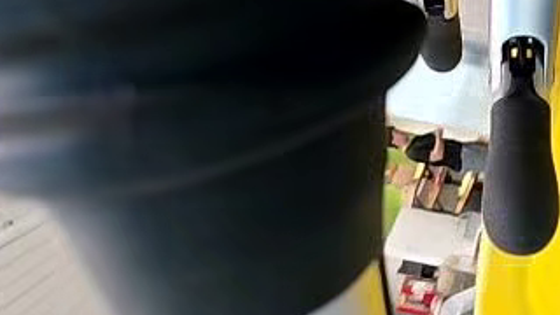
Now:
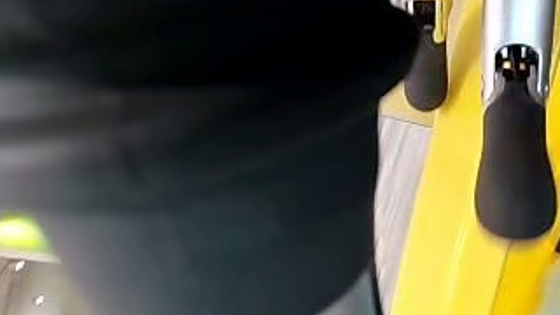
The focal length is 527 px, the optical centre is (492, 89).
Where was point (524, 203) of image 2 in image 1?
moved
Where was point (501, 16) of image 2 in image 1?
moved
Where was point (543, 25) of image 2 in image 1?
moved
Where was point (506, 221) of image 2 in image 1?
moved
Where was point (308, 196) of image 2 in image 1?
on the gripper
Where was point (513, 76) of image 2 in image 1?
moved
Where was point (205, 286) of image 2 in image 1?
on the gripper
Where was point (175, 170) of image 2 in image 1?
on the gripper
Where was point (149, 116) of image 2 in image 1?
on the gripper
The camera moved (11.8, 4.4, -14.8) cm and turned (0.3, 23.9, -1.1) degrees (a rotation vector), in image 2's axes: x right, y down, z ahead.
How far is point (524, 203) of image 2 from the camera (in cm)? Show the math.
Same point in image 1: it moved, so can't triangulate
Depth: about 14.1 cm
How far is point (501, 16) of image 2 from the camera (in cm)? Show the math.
Same point in image 1: it moved, so can't triangulate
Depth: about 13.1 cm
